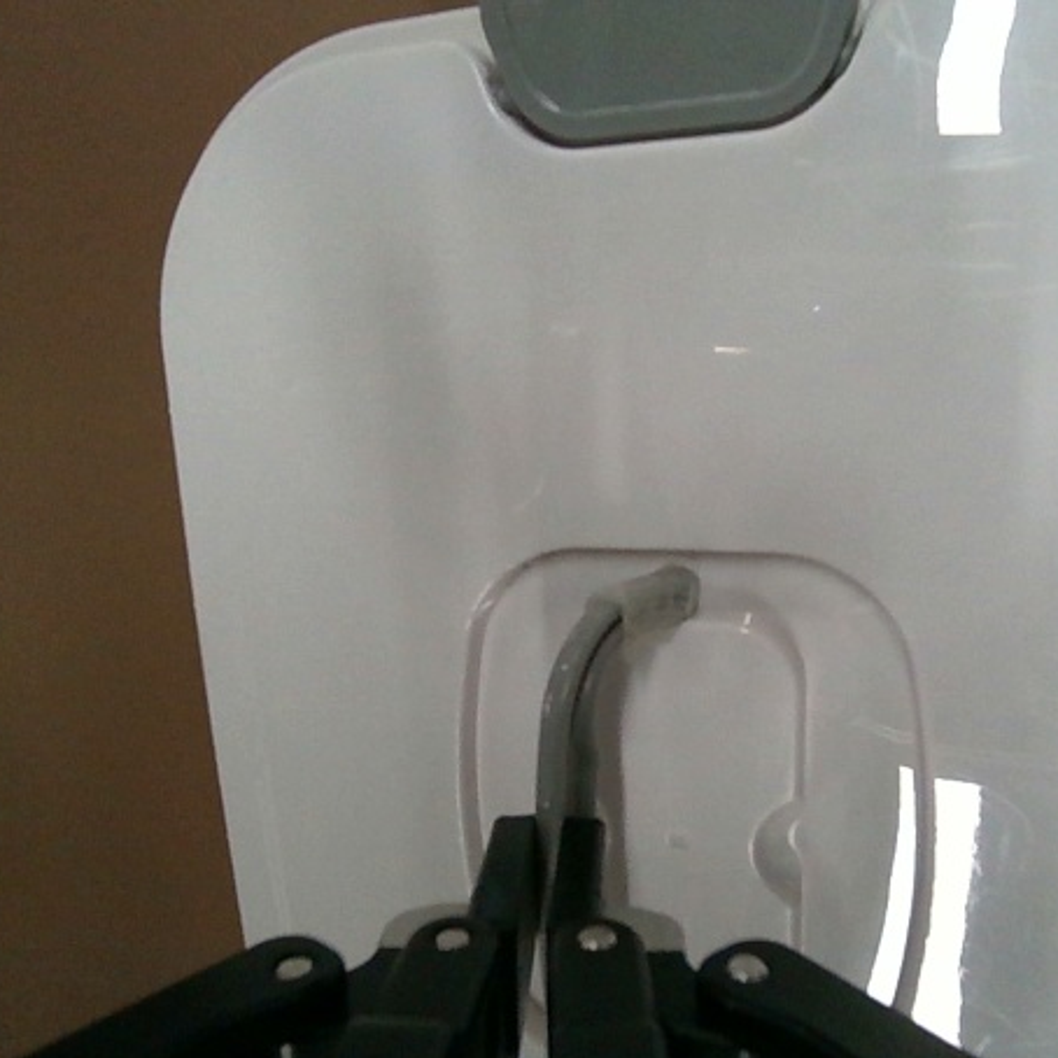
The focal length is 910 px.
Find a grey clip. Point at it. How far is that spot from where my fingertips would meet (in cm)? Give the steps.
Where the fingertips would meet: at (549, 910), depth ≈ 16.4 cm
Grey clip: at (669, 59), depth ≈ 21.7 cm
Forward = object depth − fingertip depth = 21.7 − 16.4 = 5.3 cm
Right of the fingertips ≈ 2.6 cm
Down from the fingertips ≈ -18.6 cm
Straight-line distance = √(forward² + right² + down²) = √(5.3² + 2.6² + (-18.6)²) = 19.5 cm
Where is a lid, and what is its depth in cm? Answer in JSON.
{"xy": [1017, 467], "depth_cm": 21.7}
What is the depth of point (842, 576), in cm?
23.5
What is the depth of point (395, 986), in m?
0.108
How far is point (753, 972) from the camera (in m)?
0.109
